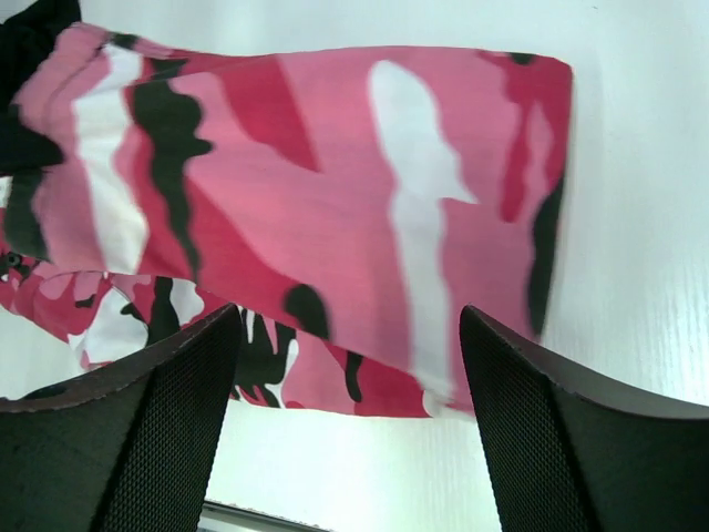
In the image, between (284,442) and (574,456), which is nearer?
(574,456)

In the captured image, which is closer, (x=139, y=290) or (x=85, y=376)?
(x=85, y=376)

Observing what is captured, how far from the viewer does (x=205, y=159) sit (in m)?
0.268

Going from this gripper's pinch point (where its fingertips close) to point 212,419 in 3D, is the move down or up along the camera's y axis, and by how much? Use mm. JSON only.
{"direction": "down", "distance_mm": 26}

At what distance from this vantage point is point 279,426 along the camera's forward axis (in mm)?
352

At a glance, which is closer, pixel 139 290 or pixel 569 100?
pixel 569 100

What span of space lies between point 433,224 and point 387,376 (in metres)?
0.110

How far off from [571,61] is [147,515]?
33.0 cm

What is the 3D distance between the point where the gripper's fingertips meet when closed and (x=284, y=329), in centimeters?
20.2

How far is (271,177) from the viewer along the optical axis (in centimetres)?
26.4

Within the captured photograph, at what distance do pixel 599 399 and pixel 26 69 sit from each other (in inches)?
28.31

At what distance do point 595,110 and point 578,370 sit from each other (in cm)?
24.2

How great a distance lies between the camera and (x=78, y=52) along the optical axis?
28.5cm

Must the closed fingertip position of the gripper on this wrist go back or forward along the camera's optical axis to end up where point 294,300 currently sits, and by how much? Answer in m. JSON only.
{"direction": "forward", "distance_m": 0.115}

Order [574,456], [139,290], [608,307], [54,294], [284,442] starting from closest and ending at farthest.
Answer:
[574,456] < [608,307] < [284,442] < [139,290] < [54,294]

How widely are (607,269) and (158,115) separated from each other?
291 mm

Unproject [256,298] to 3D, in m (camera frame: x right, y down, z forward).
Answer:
(-0.062, 0.020, 0.268)

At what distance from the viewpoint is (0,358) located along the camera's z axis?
0.550 meters

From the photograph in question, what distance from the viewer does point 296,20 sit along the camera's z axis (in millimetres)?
400

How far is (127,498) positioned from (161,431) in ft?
0.048

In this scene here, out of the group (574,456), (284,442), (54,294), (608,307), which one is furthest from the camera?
(54,294)

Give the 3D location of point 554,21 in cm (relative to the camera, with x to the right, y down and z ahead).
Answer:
(13.6, -16.7, 29.4)

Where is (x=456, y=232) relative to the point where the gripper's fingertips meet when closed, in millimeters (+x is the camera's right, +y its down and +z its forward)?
(66, -39, 122)

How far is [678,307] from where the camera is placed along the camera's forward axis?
24.1cm

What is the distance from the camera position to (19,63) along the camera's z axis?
0.552m

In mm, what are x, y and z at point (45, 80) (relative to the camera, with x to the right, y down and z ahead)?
(-198, -118, 274)

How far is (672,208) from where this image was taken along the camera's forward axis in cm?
24.7
